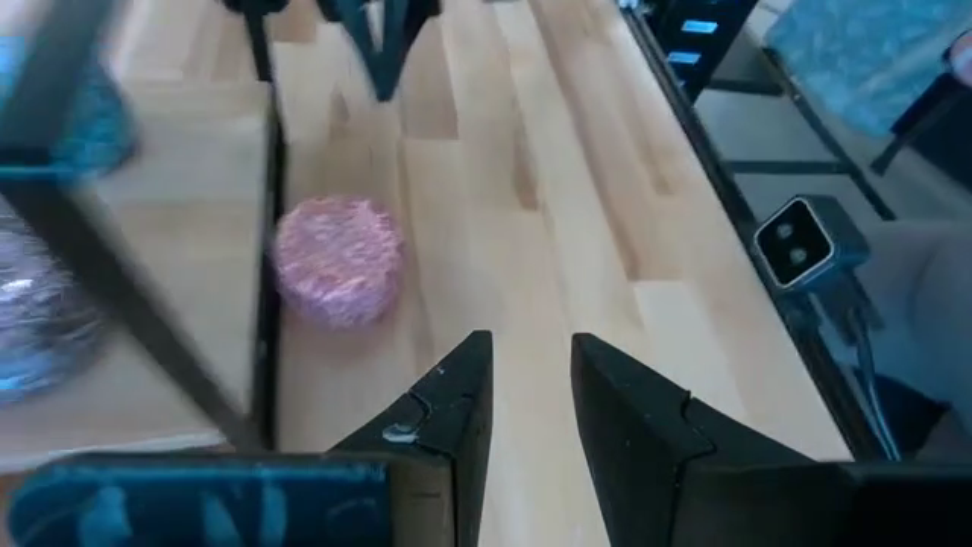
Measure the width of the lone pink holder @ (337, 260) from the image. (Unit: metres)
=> 0.057 m.
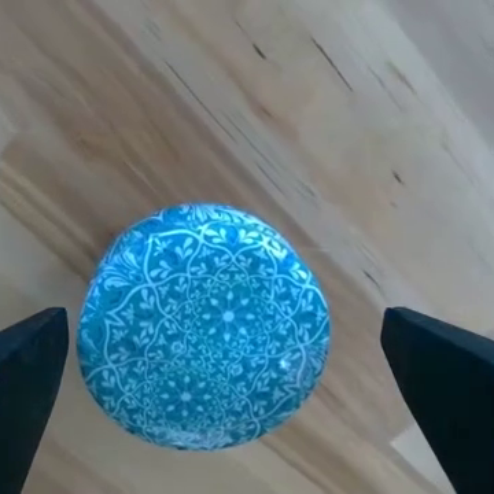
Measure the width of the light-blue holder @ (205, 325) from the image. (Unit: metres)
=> 0.061 m.
